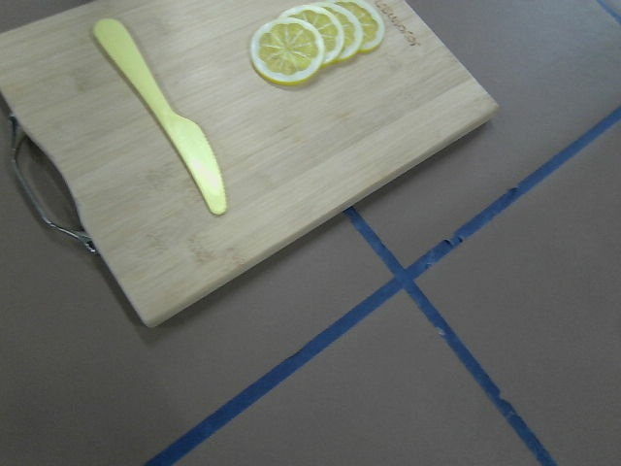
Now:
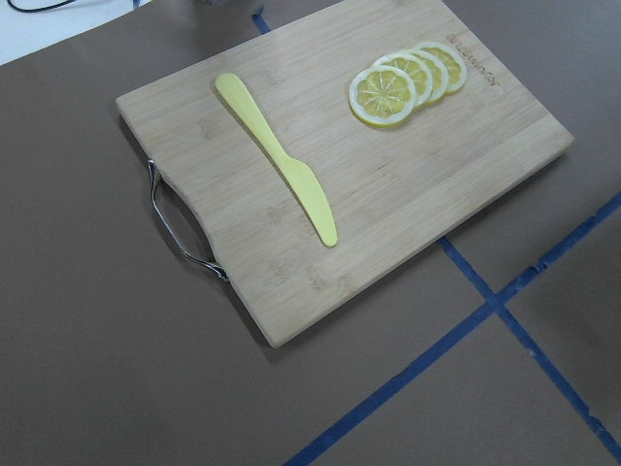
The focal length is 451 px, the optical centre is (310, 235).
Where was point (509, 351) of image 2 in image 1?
[416, 331]
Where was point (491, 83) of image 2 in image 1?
[411, 42]
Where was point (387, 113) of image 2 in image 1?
[292, 69]
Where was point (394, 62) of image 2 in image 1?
[302, 15]
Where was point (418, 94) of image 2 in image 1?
[327, 51]
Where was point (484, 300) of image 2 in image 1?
[392, 276]
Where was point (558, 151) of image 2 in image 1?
[479, 118]
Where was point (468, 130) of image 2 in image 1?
[382, 92]
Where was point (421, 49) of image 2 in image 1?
[335, 3]
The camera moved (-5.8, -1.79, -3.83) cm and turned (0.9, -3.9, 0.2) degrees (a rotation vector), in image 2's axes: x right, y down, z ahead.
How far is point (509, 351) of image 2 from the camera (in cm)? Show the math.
Same point in image 1: (416, 331)
Lens distortion: small
Without the rotation = (416, 331) rotated by (-0.9, 3.9, -0.2) degrees = (450, 340)
Disparity in x = 450 - 509 = -59 px
Pixels from centre = 450 - 310 = 140 px
Depth = (focal length × move right - pixels from centre × move ahead) / disparity = (451 × (-5.8) - 140 × (-3.83)) / (-59) = (-2615.8 - (-536.2)) / (-59) = -2079.6 / (-59) = 35.2 cm
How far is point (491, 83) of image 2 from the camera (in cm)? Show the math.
Same point in image 1: (411, 42)
Lens distortion: small
Without the rotation = (411, 42) rotated by (-0.9, 3.9, -0.2) degrees = (442, 47)
Disparity in x = 442 - 491 = -49 px
Pixels from centre = 442 - 310 = 132 px
Depth = (focal length × move right - pixels from centre × move ahead) / disparity = (451 × (-5.8) - 132 × (-3.83)) / (-49) = (-2615.8 - (-505.56)) / (-49) = -2110.24 / (-49) = 43.1 cm
